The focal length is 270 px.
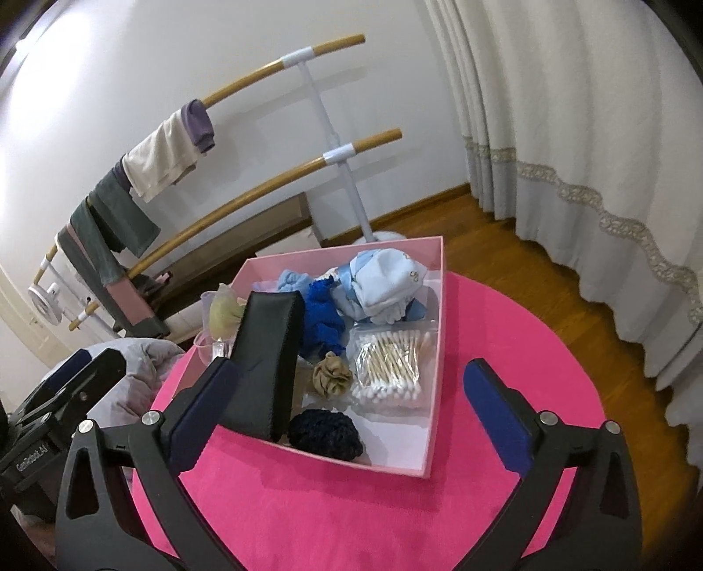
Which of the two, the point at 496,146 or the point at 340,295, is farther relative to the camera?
the point at 496,146

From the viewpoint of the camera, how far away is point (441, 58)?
1.064m

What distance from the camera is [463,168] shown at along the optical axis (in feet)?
5.176

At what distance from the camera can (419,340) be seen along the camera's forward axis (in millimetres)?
234

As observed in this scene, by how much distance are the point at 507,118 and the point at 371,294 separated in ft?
3.953

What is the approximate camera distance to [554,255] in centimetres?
97.4

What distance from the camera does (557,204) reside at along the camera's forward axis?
83.6cm

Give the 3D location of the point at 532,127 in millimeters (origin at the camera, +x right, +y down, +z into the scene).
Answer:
(716, -610, 744)

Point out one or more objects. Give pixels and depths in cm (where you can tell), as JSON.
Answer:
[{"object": "black padded case", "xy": [268, 365], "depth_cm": 20.9}, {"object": "royal blue scrunchie", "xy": [323, 321], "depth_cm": 26.9}, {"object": "dark navy scrunchie", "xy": [325, 433], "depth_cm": 19.4}, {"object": "white-and-blue cloth", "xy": [387, 281], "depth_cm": 22.9}, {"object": "round pink table", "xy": [330, 505], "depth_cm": 17.0}, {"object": "pink box", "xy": [352, 461]}]

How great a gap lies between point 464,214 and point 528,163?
68.3 centimetres

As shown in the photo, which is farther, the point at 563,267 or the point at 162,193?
the point at 162,193

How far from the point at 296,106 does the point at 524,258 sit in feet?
4.493

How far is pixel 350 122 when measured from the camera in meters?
1.255

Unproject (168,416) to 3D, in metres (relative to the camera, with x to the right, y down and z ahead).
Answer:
(-0.056, 0.041, 0.063)

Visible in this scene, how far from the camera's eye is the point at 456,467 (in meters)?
0.164

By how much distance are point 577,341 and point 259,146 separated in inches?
67.67

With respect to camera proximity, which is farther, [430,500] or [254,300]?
[254,300]

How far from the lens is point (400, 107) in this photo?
1247 mm
